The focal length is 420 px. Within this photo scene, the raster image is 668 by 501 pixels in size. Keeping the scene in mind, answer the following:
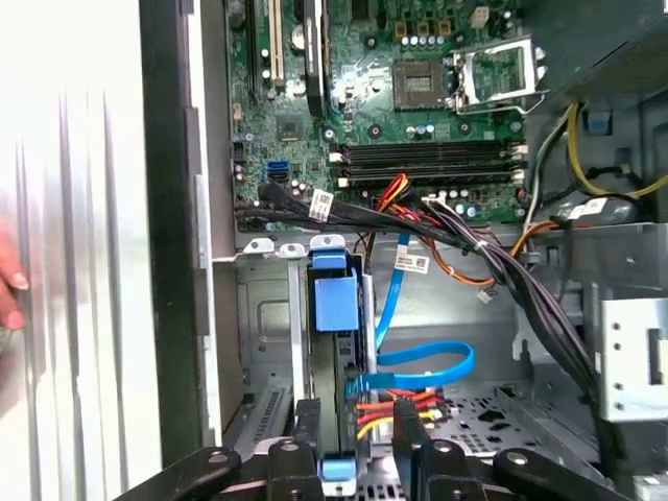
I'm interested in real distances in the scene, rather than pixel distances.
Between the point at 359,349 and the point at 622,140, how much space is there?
31.4cm

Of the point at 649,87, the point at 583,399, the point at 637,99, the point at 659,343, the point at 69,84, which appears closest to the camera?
the point at 659,343

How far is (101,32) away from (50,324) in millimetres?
261

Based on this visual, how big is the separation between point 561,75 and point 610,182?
0.112m

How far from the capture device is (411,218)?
294mm

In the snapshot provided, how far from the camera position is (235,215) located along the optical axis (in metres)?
0.328

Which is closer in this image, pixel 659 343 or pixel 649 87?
pixel 659 343

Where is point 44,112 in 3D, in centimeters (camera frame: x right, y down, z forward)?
(-25.4, -12.6, 36.2)

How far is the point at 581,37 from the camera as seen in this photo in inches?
10.78

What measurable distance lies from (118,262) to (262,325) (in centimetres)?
13.8

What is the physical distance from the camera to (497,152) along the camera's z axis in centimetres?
33.9

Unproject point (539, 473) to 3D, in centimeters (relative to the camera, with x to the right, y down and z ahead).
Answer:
(5.0, 5.3, 10.0)

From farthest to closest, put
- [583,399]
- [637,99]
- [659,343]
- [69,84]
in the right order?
[69,84], [637,99], [583,399], [659,343]

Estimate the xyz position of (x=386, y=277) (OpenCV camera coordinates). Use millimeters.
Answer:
(48, 19, 360)

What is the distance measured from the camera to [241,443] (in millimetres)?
253

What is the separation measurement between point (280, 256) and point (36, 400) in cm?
31.4

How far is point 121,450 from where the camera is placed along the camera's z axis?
0.363 meters

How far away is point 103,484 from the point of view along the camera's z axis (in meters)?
0.364

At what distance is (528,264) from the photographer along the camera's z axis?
1.054ft

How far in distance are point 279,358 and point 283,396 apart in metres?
0.036

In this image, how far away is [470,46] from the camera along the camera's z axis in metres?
0.343

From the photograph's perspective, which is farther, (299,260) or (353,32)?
(353,32)

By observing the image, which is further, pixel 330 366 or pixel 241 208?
pixel 241 208
